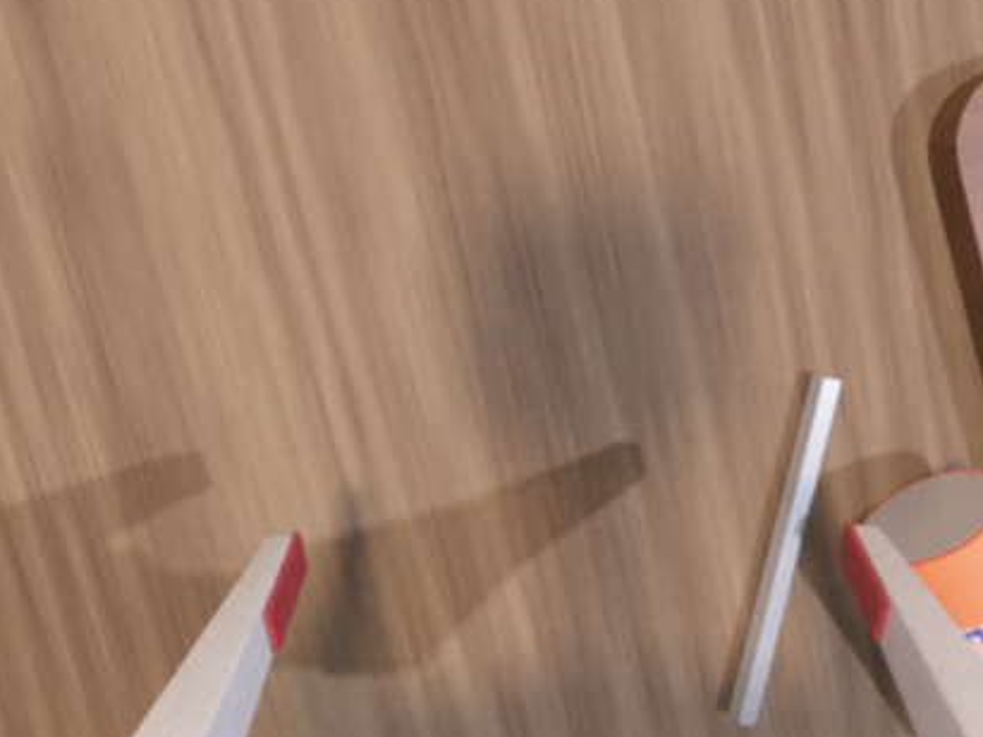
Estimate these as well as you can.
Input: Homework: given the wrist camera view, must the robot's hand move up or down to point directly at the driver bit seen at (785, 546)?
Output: down
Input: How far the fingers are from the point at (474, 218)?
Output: 0.058 m
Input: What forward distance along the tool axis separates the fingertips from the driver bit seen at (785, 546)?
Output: 0.025 m
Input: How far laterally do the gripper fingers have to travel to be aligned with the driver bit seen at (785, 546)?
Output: 0.038 m to the right
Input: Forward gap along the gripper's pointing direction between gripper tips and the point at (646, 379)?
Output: 0.040 m
